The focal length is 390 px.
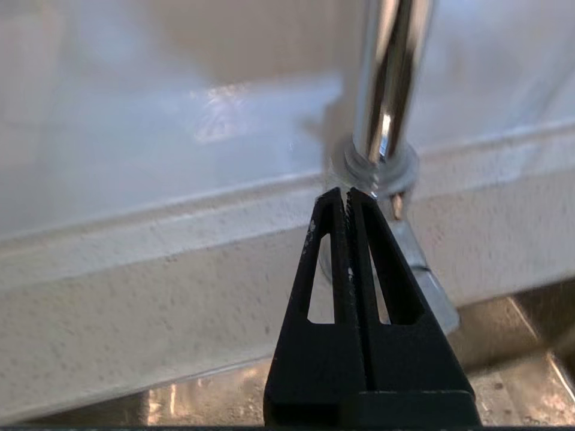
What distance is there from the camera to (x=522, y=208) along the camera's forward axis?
0.34m

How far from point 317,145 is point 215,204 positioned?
0.287 feet

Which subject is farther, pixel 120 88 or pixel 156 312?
pixel 156 312

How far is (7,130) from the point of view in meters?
0.22

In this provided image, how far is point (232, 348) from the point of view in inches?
11.49

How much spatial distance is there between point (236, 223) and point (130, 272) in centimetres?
9.7

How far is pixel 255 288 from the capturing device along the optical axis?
0.32 metres

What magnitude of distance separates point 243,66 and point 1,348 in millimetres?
275

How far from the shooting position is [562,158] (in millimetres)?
352

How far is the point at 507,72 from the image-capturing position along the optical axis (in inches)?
10.50

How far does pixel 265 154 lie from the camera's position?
0.884 feet

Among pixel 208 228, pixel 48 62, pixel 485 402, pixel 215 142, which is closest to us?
pixel 48 62

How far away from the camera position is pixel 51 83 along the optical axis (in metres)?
0.20

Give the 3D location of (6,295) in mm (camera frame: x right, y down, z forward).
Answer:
(-217, 62, 312)

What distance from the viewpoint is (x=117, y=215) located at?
280mm

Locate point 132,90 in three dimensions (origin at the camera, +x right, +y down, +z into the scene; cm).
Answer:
(-8.3, -6.7, 21.6)

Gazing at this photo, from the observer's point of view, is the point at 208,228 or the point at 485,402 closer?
the point at 208,228

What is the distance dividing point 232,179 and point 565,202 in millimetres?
306

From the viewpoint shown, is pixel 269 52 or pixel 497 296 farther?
pixel 497 296

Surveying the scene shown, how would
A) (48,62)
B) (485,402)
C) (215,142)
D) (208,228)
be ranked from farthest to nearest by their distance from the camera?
1. (485,402)
2. (208,228)
3. (215,142)
4. (48,62)

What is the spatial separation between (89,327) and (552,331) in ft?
1.45

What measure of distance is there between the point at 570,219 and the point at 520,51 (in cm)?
17.2

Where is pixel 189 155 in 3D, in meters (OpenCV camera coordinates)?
(-0.063, -0.038, 0.256)
